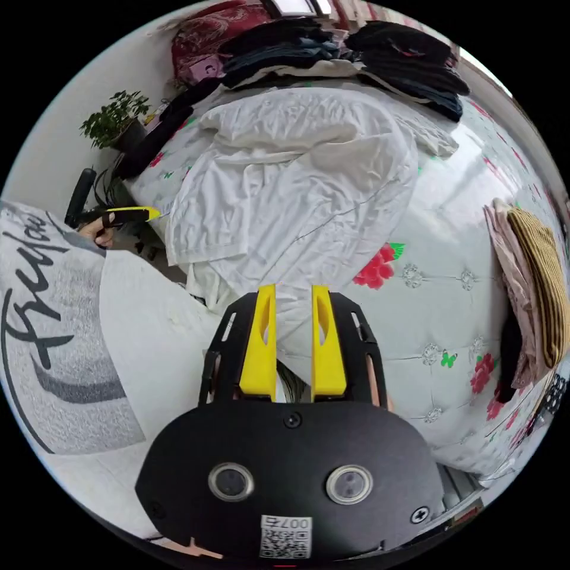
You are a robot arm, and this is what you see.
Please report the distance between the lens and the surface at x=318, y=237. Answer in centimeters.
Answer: The camera is 22.7cm from the surface at x=318, y=237.
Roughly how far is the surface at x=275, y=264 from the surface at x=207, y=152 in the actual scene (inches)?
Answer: Approximately 13.9in.
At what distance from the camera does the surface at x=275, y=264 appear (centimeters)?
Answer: About 23.6cm from the camera.
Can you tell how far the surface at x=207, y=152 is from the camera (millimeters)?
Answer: Approximately 295mm.
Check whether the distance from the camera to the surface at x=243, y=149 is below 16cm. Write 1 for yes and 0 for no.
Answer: 0
